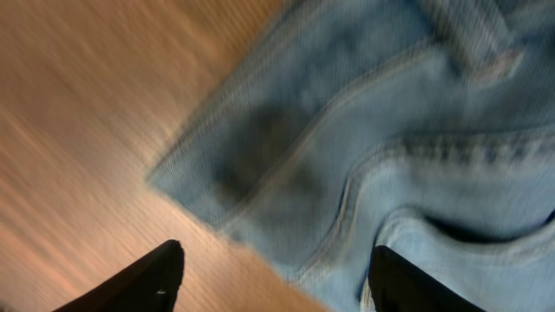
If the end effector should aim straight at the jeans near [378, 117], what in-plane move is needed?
54 millimetres right, 25 millimetres up.
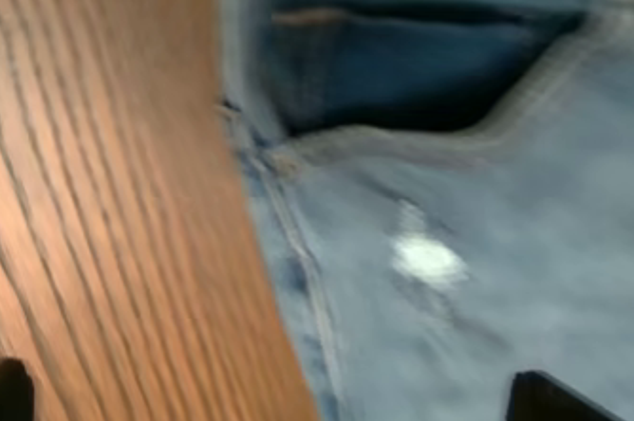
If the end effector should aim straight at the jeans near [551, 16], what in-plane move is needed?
77 millimetres right, 37 millimetres up.
